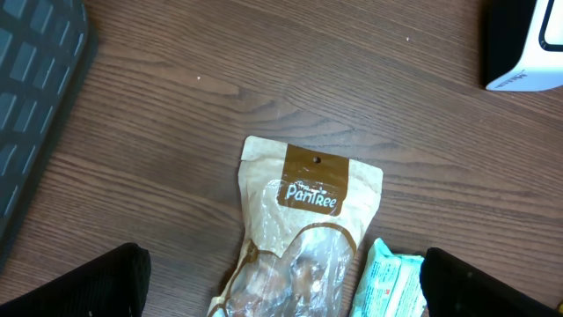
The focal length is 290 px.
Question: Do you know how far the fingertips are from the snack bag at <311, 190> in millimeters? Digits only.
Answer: 191

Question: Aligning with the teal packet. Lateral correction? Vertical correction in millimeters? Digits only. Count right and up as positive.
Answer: 110, -182

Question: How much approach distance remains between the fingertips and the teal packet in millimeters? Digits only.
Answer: 127

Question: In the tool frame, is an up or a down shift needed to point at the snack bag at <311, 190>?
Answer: down

